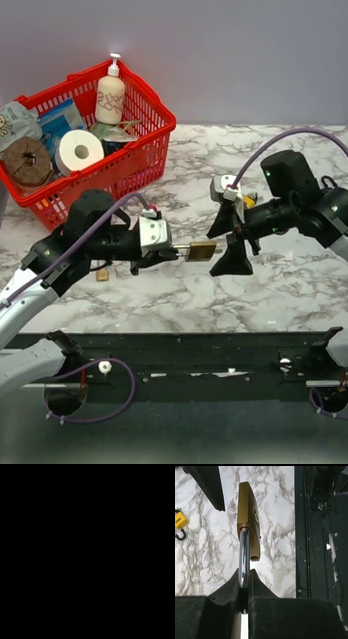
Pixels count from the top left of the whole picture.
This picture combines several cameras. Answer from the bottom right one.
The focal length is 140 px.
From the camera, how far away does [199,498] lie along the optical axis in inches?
19.49

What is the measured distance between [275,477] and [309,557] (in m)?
0.307

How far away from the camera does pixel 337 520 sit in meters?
0.427

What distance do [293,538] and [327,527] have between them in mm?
105

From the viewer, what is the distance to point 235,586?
94 mm

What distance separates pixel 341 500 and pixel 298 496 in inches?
5.08

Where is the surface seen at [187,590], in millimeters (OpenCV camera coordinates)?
(-213, 109, 389)

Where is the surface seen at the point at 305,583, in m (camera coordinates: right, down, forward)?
(0.116, 0.082, 0.379)

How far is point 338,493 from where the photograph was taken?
458 mm

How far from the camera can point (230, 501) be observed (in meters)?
0.481

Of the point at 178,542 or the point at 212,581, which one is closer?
the point at 212,581

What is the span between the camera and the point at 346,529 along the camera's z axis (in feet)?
1.364

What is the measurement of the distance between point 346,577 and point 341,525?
150 millimetres

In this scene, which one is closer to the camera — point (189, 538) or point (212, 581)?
point (212, 581)

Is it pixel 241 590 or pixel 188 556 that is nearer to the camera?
pixel 241 590

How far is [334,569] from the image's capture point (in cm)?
38.2

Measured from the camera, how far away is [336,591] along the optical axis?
364mm

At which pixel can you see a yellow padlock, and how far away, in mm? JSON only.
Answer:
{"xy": [178, 521], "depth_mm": 439}
